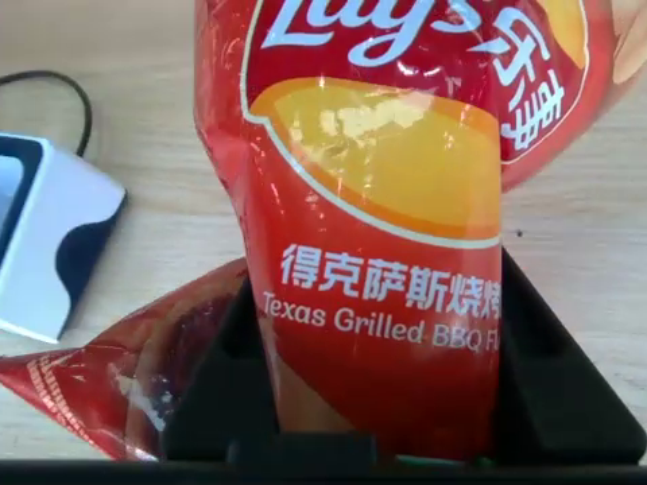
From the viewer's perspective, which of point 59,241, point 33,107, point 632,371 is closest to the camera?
point 632,371

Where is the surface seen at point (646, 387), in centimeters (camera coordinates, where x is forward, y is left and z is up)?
(19.8, -15.2, -6.8)

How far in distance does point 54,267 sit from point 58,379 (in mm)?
198

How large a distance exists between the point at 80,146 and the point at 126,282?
0.401 ft

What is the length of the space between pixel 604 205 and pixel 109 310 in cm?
29.4

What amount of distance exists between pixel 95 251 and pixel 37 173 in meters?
0.061

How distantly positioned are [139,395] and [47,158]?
20.8 cm

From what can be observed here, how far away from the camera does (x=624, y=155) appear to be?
0.241m

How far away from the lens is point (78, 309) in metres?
0.281

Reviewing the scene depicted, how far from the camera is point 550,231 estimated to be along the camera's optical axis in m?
0.235

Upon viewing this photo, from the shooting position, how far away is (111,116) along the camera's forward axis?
34.1 cm

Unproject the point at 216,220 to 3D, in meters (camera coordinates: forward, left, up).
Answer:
(0.284, 0.067, 0.014)

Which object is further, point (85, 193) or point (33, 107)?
point (33, 107)

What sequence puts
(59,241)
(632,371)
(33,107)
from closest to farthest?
(632,371) → (59,241) → (33,107)

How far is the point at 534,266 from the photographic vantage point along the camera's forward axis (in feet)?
0.755

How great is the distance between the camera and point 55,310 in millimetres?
269

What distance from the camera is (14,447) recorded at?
0.257 meters

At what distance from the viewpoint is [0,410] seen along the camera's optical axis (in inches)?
10.54

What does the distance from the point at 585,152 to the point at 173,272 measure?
0.839 ft

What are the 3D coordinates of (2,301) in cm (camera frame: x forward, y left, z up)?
(23.9, 16.8, -3.1)

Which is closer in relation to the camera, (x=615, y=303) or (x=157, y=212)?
(x=615, y=303)

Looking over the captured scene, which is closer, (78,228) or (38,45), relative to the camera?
(78,228)

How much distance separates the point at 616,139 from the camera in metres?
0.245
